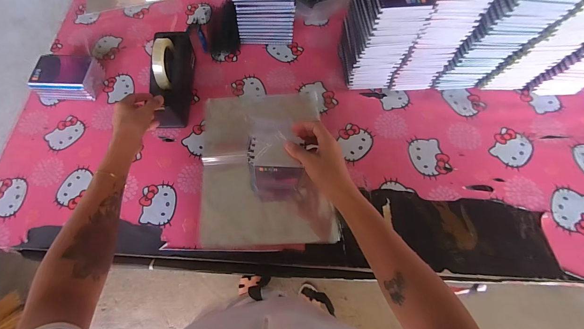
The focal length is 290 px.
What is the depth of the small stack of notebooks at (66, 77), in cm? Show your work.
Edges: (29, 77), (104, 80)
Real size ≈ 17.5 cm
Apparent size = √((104 - 29)² + (80 - 77)²) = 75 px
Distance from the camera = focal length × real size / apparent size = 290 × 17.5 / 75 = 67.7 cm
